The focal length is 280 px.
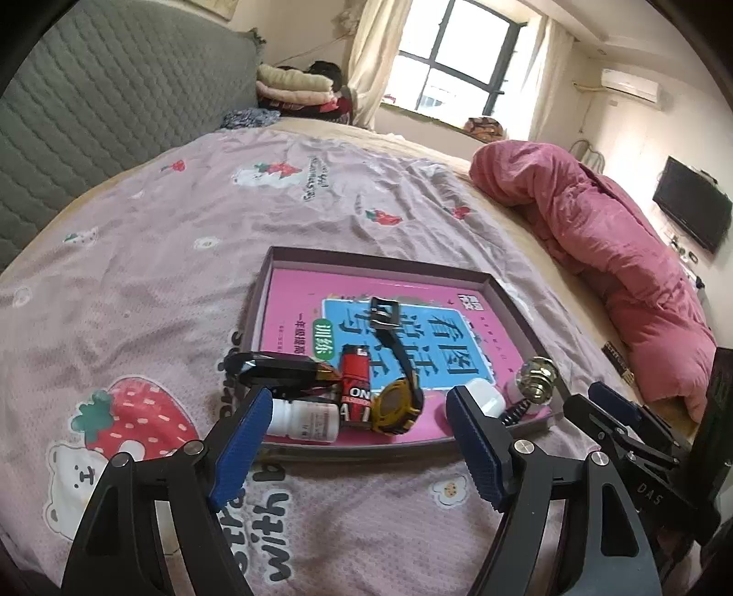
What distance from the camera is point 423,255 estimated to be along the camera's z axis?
0.439m

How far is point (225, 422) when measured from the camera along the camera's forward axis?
0.084 m

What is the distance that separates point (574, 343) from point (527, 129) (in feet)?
10.391

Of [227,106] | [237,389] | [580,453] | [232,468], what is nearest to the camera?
[232,468]

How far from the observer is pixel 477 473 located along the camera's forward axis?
0.078 metres

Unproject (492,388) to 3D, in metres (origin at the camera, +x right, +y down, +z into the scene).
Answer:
(0.117, 0.067, 0.229)

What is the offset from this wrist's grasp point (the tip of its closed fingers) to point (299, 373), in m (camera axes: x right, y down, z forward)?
(-0.043, 0.006, 0.058)

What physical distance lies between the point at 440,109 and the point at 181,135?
3.320m

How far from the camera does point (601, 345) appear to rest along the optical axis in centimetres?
41.4

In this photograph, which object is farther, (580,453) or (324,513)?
(580,453)

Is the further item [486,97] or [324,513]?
[486,97]

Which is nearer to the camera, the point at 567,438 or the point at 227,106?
the point at 567,438

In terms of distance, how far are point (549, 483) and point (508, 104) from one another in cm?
387.7

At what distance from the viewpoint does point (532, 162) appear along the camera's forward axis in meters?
0.680

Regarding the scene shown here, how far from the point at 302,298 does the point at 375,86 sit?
2530 mm

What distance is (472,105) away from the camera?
2.726m

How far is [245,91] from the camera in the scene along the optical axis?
109.0 cm

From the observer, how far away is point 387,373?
0.246 meters

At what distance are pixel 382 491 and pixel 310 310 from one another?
0.600 ft

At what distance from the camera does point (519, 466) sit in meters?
0.065

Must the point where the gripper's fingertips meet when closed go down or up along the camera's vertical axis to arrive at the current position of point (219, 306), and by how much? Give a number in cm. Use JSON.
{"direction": "up", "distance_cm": 4.2}

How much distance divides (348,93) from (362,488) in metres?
2.691

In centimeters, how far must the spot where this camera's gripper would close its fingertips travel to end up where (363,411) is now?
7.2

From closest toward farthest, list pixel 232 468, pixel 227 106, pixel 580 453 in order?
pixel 232 468 < pixel 580 453 < pixel 227 106

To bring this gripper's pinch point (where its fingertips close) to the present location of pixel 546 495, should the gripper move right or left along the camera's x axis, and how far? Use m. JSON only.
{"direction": "right", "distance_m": 0.048}

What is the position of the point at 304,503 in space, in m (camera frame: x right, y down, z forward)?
(-0.038, 0.126, 0.156)

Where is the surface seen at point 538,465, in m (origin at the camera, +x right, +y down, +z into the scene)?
(0.051, 0.043, 0.061)
